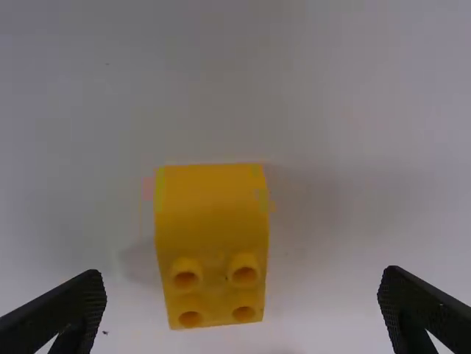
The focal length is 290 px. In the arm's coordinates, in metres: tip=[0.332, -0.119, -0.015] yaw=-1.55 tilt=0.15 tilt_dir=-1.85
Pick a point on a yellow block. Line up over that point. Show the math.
Yellow block: at (211, 210)
Where the gripper would land: (243, 284)
Error right in the image ~ -0.008 m
Error up in the image ~ 0.033 m
Image right, in the arm's axes = (cos(yaw), sin(yaw)) = (cos(-1.55), sin(-1.55)) = (0.021, -1.000)
Image up, in the arm's axes = (-sin(yaw), cos(yaw)) = (1.000, 0.021)
Move = error right * image right + error up * image up = -0.008 * (0.021, -1.000) + 0.033 * (1.000, 0.021) = (0.033, 0.009) m
Goal = tip + move = (0.332, -0.119) + (0.033, 0.009) = (0.365, -0.110) m
Distance to move = sqrt(0.033**2 + 0.009**2) = 0.034 m
Already lined up (within 0.02 m)? 0.034 >= 0.02, so no
